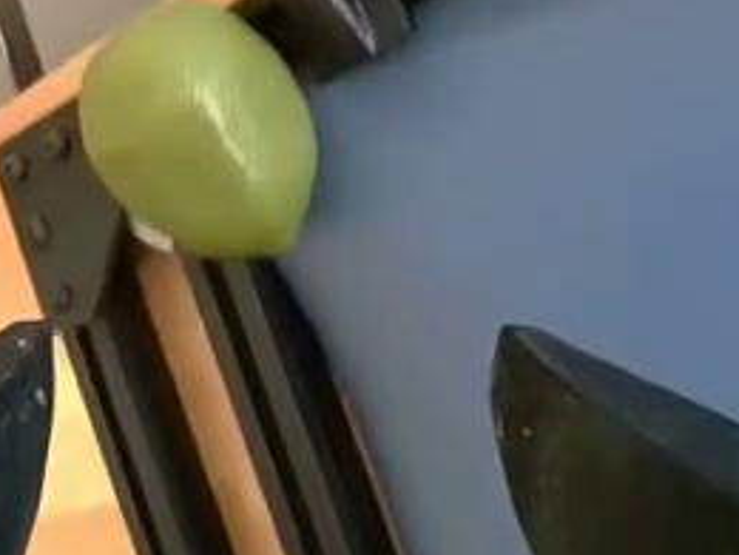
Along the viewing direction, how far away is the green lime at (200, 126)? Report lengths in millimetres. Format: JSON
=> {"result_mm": 183}
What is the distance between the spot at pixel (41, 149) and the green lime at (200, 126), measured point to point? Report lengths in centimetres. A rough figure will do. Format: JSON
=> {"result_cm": 9}
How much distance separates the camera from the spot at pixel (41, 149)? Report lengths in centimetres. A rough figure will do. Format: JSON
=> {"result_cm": 25}
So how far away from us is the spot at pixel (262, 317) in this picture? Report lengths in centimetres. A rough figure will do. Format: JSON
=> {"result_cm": 23}
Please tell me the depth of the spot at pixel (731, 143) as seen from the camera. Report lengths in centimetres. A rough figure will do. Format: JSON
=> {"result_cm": 19}
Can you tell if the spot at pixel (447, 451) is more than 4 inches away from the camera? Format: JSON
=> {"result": true}
